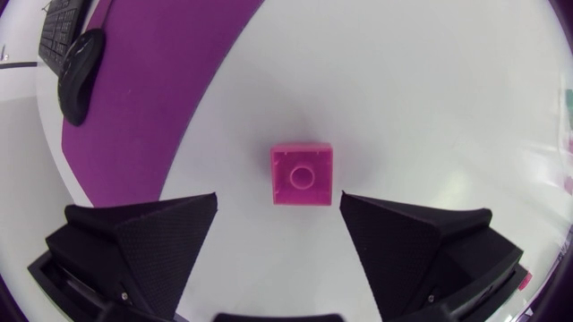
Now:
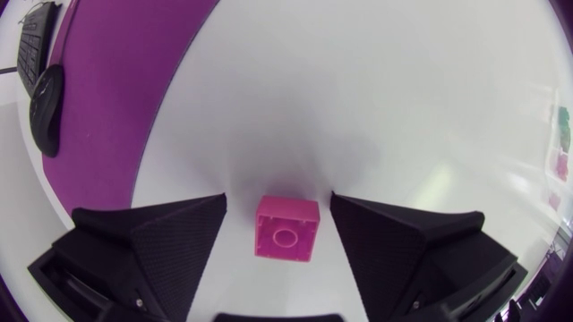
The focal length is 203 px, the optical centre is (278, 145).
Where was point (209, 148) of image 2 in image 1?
[279, 87]
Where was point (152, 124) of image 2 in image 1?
[217, 69]
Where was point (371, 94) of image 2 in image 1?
[416, 48]
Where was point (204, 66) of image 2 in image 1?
[278, 18]
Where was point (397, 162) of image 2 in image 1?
[441, 106]
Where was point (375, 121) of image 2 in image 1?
[422, 69]
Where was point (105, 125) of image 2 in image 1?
[155, 77]
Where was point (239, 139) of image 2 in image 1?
[311, 78]
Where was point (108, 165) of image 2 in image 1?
[151, 119]
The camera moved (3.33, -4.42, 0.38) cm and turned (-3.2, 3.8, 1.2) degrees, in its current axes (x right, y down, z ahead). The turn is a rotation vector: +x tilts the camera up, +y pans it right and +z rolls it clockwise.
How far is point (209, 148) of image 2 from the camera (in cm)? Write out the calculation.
Match in image 1: (279, 87)
Lens distortion: small
With the camera's turn undone = (279, 87) rotated by (3.2, -3.8, -1.2) degrees = (264, 75)
Parallax in y = 75 − 148 = -73 px
Pixels from centre = 75 − 145 = -70 px
Depth = (focal length × move down − pixels from centre × move ahead) / parallax = (203 × (-4.42) − (-70) × 0.38) / (-73) = (-897.26 − (-26.6)) / (-73) = -870.66 / (-73) = 11.9 cm
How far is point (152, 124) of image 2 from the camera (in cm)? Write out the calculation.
Match in image 1: (217, 69)
Lens distortion: too large to triangulate
Depth by eye ≈ 11.8 cm
